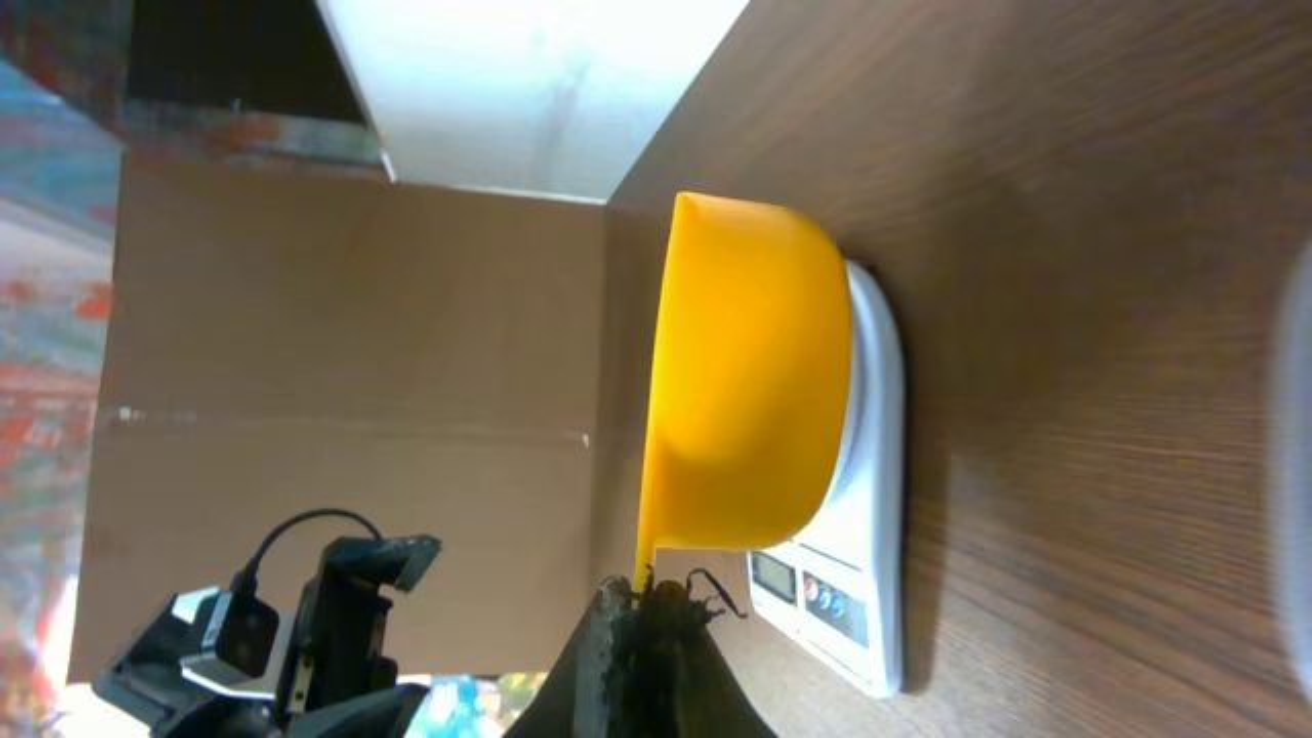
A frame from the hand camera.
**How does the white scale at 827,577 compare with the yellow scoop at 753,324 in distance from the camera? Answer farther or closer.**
farther

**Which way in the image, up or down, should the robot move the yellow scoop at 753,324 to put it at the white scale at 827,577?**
down

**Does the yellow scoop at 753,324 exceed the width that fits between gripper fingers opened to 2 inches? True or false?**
False

